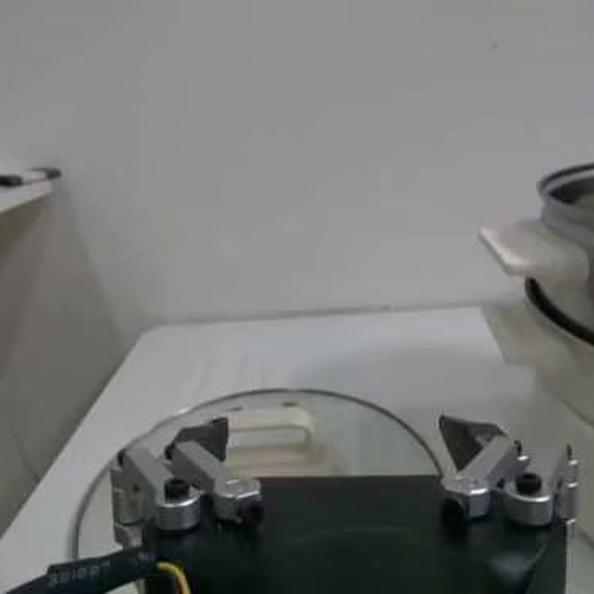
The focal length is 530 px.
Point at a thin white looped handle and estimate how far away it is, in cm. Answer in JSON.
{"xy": [535, 254], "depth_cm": 31.5}
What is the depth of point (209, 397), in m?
0.57
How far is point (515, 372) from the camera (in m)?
0.57
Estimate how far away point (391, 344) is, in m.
0.65
